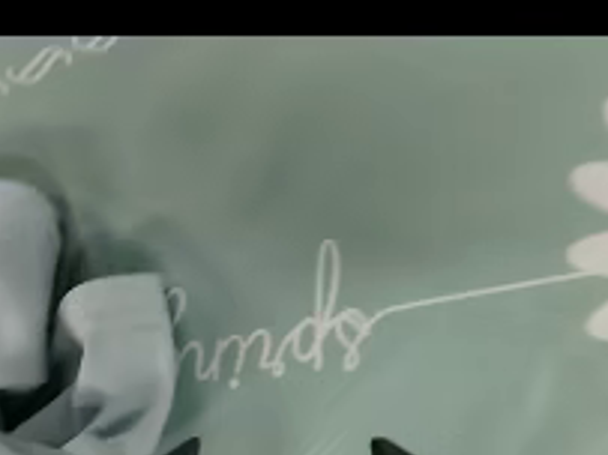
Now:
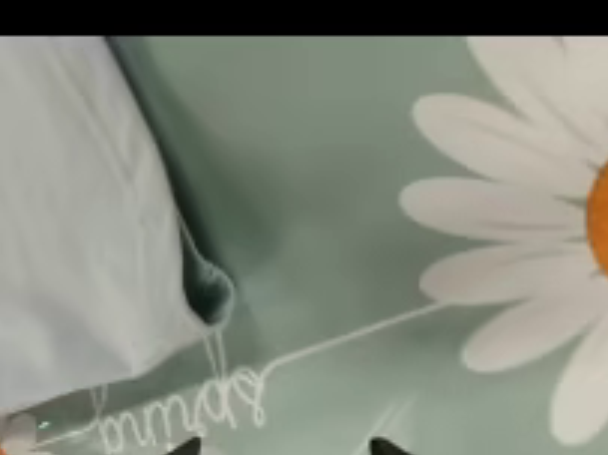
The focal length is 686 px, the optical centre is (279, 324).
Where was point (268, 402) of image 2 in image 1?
[366, 348]
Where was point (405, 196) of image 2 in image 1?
[579, 173]
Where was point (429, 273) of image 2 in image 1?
[577, 245]
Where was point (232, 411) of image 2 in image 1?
[322, 352]
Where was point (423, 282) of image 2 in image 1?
[569, 253]
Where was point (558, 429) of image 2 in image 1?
out of view
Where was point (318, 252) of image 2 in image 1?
[472, 211]
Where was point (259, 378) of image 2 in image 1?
[366, 322]
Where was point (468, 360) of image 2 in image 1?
[589, 330]
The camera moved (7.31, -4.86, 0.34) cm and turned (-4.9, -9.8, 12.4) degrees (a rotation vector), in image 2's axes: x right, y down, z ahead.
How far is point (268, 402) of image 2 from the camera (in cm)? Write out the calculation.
Match in image 1: (366, 348)
Lens distortion: small
Without the rotation = (366, 348) rotated by (4.9, 9.8, -12.4) degrees = (485, 256)
Disparity in x = 485 − 268 = 217 px
Pixels from centre = 485 − 279 = 206 px
Depth = (focal length × move right − pixels from centre × move ahead) ÷ disparity = (686 × 7.31 − 206 × 0.34) ÷ 217 = (5014.66 − 70.04) ÷ 217 = 4944.62 ÷ 217 = 22.8 cm
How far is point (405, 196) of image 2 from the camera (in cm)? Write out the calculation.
Match in image 1: (579, 173)
Lens distortion: small
Without the rotation = (579, 173) rotated by (4.9, 9.8, -12.4) degrees = (689, 10)
Disparity in x = 689 − 405 = 284 px
Pixels from centre = 689 − 279 = 410 px
Depth = (focal length × move right − pixels from centre × move ahead) ÷ disparity = (686 × 7.31 − 410 × 0.34) ÷ 284 = (5014.66 − 139.4) ÷ 284 = 4875.26 ÷ 284 = 17.2 cm
